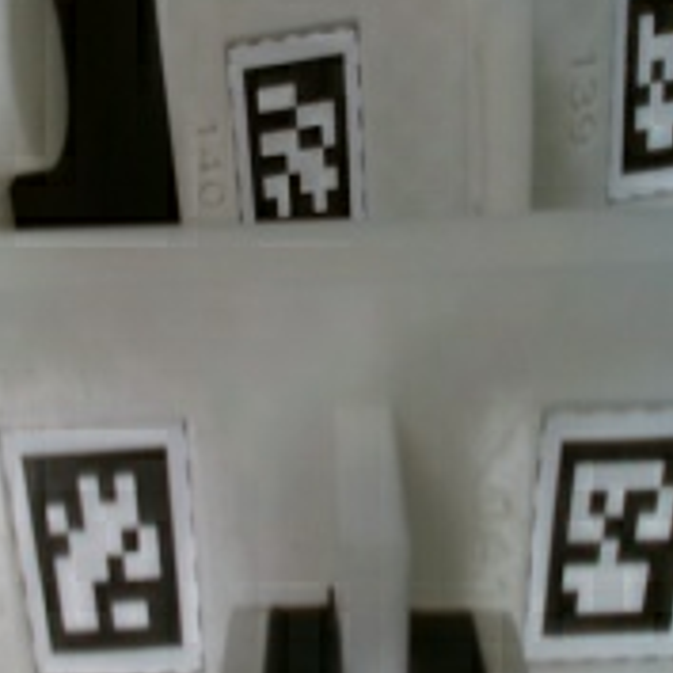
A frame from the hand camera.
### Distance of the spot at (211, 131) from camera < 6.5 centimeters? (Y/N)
N

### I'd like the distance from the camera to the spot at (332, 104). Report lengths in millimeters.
Its depth is about 119 millimeters.

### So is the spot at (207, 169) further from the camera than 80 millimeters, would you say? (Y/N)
Y

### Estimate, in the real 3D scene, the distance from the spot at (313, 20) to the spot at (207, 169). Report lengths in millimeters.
That's roughly 27 millimeters.

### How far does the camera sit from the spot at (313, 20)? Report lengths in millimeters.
116 millimeters from the camera.

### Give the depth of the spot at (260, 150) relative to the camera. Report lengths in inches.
4.8 inches, roughly.

